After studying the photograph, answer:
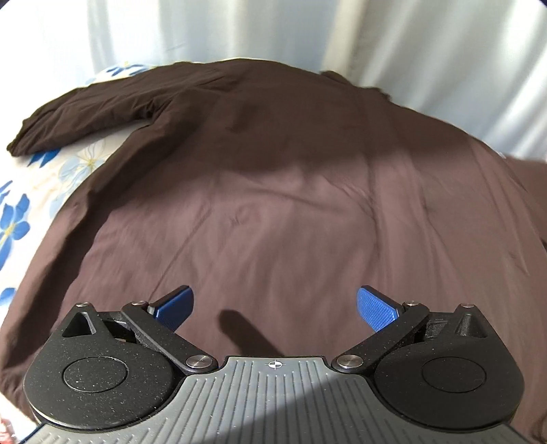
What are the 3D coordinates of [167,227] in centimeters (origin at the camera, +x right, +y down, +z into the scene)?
(-8.7, -0.1, 18.9)

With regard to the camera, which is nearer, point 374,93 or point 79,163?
point 79,163

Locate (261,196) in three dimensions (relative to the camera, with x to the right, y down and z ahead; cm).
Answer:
(-1.3, -2.8, 21.5)

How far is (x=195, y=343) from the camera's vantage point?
5.85 inches

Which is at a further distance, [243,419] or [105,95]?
[105,95]

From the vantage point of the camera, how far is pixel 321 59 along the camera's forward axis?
1.515 feet

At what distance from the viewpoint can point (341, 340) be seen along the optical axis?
0.524ft

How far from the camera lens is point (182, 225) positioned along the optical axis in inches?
7.54

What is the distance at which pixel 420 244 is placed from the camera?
21.2 centimetres

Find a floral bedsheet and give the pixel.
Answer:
(21, 219)

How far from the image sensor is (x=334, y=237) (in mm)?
202

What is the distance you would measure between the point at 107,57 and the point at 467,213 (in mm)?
836

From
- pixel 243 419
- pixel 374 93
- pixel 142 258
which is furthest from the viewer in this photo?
pixel 374 93

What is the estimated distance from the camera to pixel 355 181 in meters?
0.243

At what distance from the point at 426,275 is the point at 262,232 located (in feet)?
0.486

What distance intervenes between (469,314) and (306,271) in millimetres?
123

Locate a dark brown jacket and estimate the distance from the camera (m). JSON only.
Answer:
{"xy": [274, 212], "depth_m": 0.208}

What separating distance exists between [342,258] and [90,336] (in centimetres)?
17.4

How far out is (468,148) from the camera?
36.9 cm
